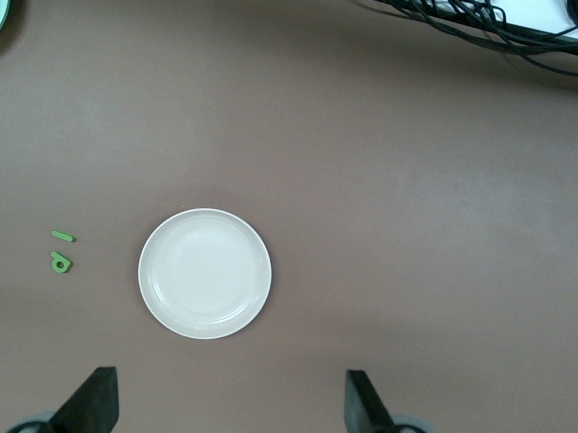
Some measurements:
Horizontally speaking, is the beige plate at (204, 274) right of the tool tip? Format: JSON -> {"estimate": false}
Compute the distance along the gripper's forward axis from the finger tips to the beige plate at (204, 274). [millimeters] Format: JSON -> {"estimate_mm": 435}
